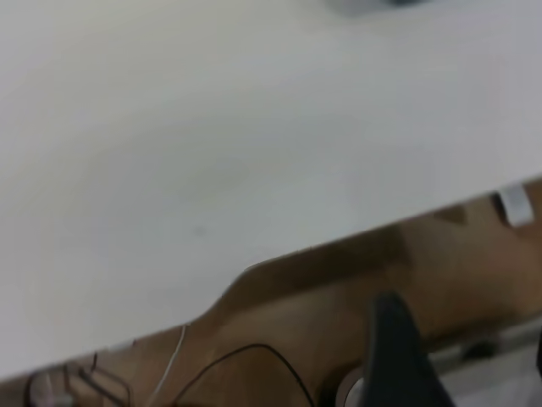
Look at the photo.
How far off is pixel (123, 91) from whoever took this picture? 0.400 m.
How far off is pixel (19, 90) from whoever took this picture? 0.400 m.
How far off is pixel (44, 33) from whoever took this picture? 0.412 m.
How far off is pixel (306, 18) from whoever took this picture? 0.425 m.
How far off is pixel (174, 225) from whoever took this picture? 0.375 m.
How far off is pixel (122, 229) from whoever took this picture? 0.374 m.
